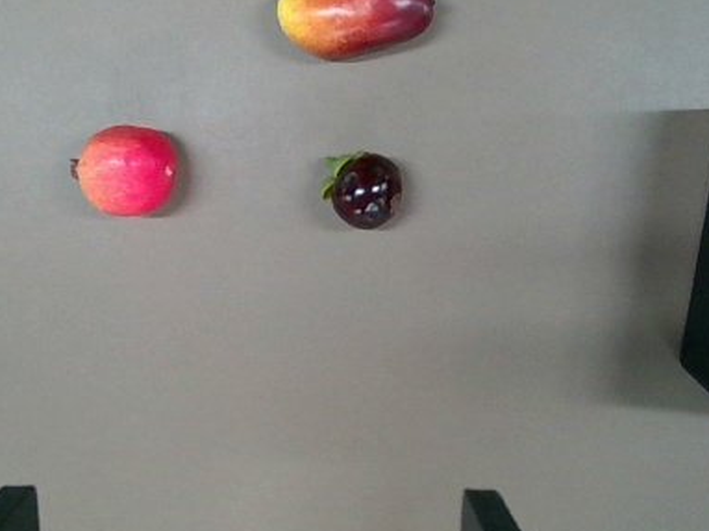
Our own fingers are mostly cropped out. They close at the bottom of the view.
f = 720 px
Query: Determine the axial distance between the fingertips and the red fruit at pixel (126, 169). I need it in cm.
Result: 41.1 cm.
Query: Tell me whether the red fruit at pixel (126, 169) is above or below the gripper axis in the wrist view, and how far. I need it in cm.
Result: 9.5 cm up.
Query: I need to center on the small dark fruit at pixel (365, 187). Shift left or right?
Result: Right.
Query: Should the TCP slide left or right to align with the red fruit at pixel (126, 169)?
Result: Left.
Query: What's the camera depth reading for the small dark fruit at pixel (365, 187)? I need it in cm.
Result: 56.7 cm.
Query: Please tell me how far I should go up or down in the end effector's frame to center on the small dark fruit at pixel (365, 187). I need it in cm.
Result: 8.0 cm up.
